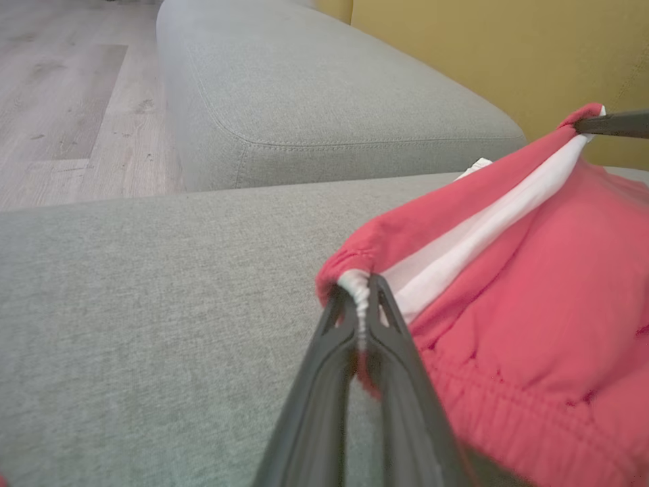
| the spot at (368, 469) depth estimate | 10 centimetres |
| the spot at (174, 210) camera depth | 21 centimetres |
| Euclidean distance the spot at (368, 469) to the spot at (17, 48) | 220 centimetres |
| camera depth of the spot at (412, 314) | 12 centimetres |
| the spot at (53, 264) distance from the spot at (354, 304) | 16 centimetres |
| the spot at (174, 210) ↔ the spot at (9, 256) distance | 8 centimetres |
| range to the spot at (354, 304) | 9 centimetres |
